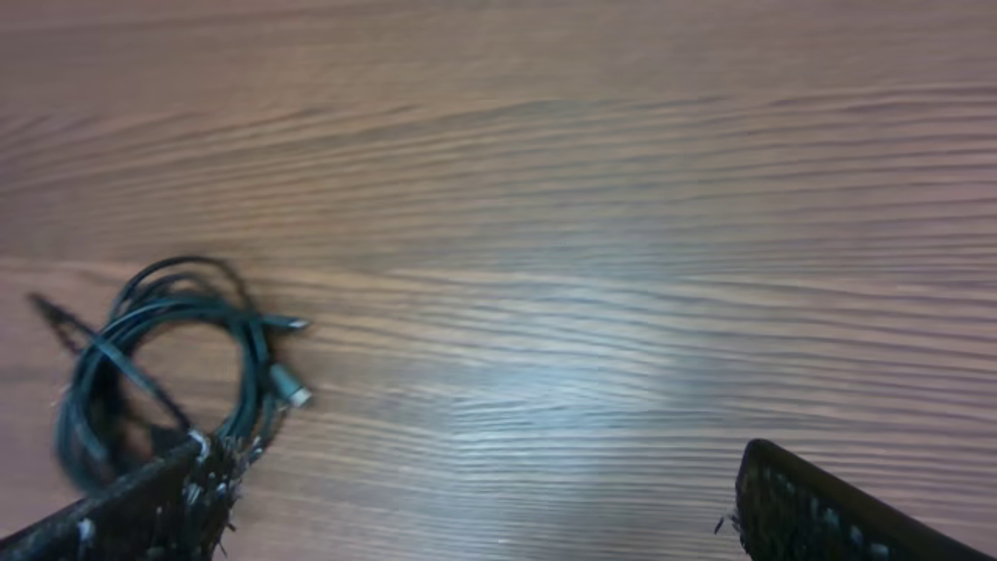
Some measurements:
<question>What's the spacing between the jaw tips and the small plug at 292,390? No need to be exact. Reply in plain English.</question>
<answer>I'd put it at 9 inches.</answer>
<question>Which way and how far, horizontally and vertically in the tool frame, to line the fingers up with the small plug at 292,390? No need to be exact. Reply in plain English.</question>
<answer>It's 5 inches to the left and 4 inches down in the gripper's frame.</answer>
